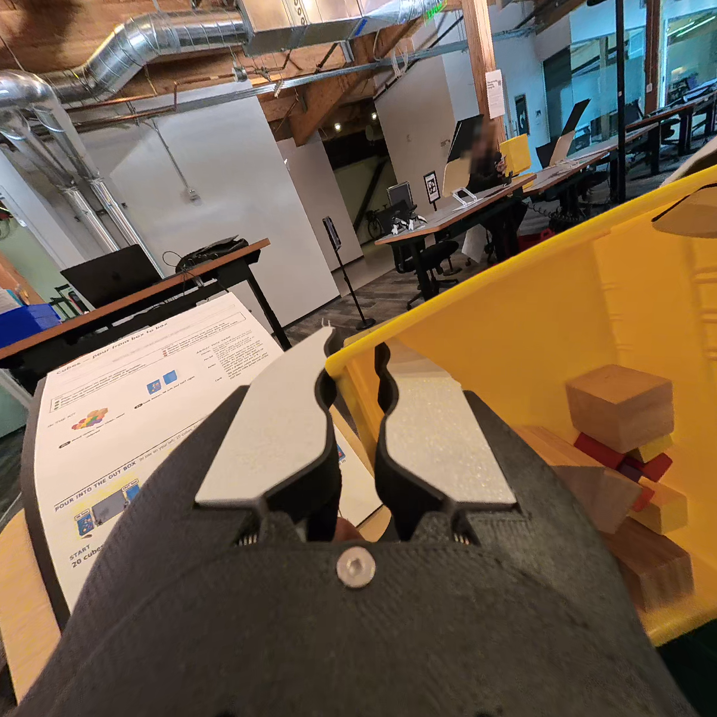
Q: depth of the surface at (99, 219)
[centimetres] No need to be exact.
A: Approx. 324 centimetres.
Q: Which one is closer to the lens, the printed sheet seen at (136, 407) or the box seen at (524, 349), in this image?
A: The box.
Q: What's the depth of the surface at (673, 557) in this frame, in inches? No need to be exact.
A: Approx. 8 inches.
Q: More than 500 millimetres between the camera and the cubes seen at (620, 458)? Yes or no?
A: No.
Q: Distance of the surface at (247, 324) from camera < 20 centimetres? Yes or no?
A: No.
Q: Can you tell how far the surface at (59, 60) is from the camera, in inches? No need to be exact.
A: Approx. 101 inches.
